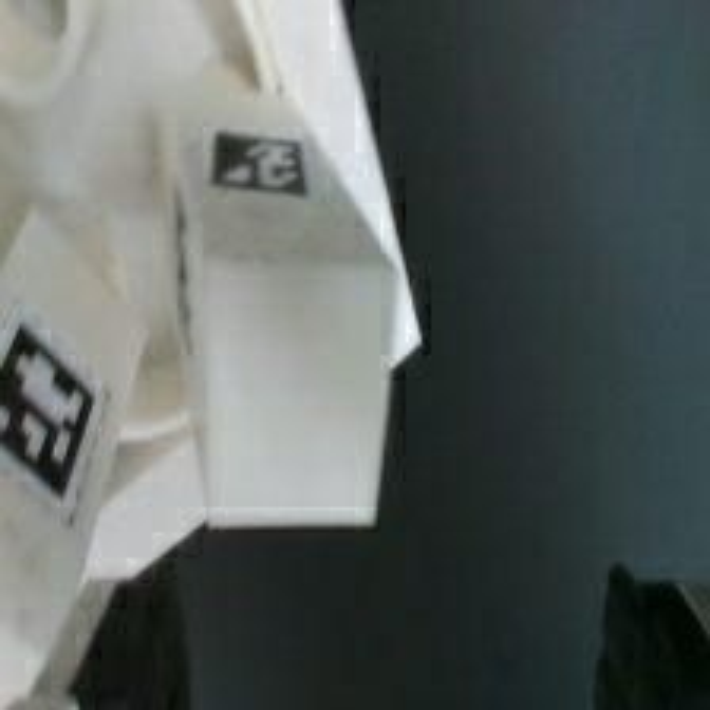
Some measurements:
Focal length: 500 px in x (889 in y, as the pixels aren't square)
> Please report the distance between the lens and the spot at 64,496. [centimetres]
12.2 centimetres
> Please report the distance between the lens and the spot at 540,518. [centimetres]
25.2 centimetres
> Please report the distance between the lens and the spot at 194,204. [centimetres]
9.7 centimetres
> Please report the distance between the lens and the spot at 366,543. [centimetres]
23.6 centimetres
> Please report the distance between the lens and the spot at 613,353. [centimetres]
23.0 centimetres
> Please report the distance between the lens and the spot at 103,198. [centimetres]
16.1 centimetres
